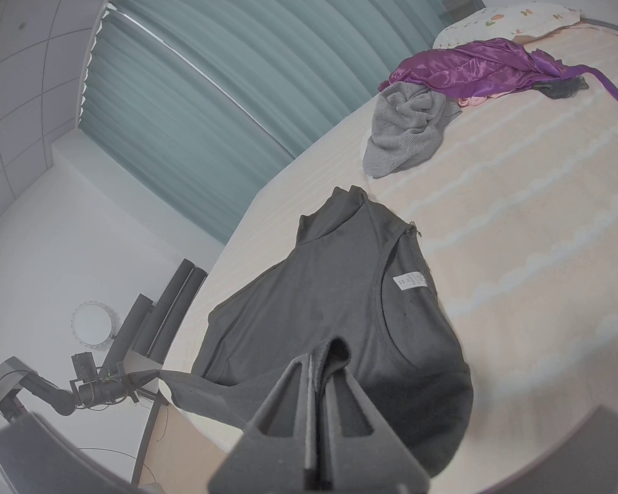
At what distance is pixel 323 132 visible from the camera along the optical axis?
59.44 inches

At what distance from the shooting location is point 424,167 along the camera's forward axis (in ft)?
0.980

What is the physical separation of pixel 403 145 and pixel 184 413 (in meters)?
0.721

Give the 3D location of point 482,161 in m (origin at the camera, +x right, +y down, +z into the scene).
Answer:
(0.234, -0.117, 0.213)

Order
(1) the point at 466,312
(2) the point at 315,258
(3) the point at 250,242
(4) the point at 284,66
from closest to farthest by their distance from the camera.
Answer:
(1) the point at 466,312, (2) the point at 315,258, (3) the point at 250,242, (4) the point at 284,66

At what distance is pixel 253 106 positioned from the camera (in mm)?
1450

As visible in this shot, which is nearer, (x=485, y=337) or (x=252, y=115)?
(x=485, y=337)

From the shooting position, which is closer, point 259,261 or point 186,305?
point 259,261

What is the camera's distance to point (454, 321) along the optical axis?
0.147 m

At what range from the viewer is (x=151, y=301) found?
181.7 cm

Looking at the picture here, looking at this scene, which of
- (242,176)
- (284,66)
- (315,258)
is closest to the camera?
(315,258)

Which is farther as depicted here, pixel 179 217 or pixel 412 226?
pixel 179 217

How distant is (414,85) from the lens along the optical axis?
30.6cm

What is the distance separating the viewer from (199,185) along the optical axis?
2138 mm

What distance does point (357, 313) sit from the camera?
0.224 m

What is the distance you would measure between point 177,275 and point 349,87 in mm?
2470

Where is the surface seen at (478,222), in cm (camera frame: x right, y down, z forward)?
(18.0, -2.7, 17.9)

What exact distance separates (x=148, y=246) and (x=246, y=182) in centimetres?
137.6

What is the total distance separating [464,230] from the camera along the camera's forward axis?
187 mm

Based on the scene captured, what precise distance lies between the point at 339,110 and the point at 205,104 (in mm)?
1170

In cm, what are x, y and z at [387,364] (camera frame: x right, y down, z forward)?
(6.8, 10.1, 15.5)

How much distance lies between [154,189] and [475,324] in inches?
121.33

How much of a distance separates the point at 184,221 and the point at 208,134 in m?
1.188
